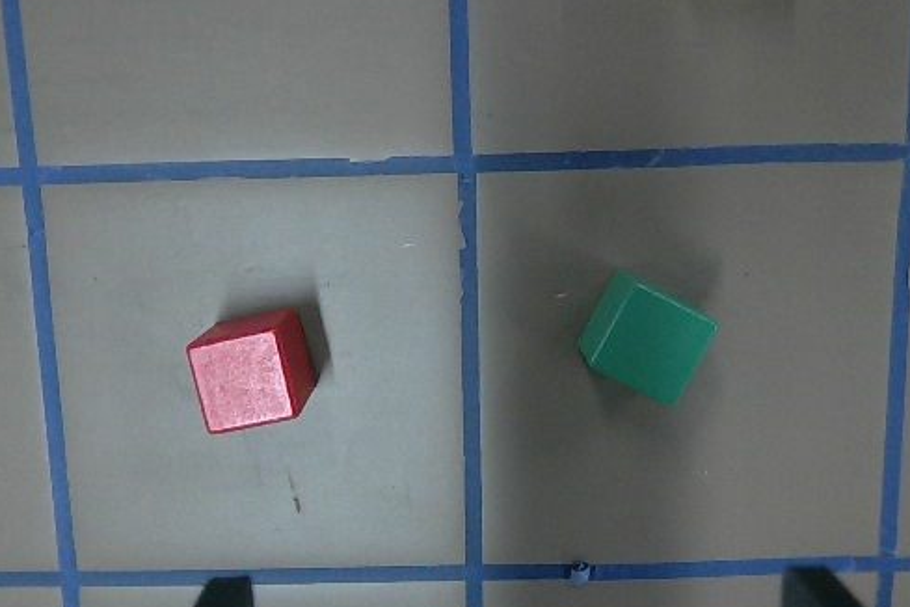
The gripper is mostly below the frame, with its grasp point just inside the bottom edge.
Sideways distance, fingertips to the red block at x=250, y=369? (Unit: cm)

left by 11.1 cm

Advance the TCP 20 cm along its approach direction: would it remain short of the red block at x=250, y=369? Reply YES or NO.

YES

